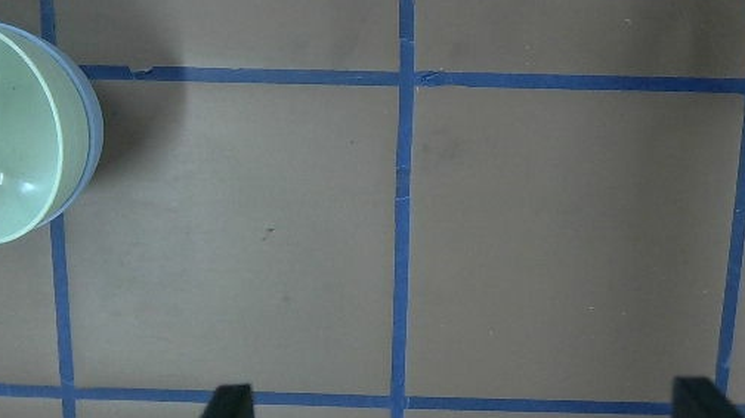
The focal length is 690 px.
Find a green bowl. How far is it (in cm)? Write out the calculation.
Position in the image: (9, 111)
Edges: (11, 34), (11, 240)
Apparent span = 240 - 34 = 206 px
True span ≈ 12.6 cm
Distance = focal length · true span / apparent span = 690 · 12.6 / 206 = 42.2 cm
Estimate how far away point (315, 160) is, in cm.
48.2
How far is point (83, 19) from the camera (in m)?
0.47
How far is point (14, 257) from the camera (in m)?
0.50
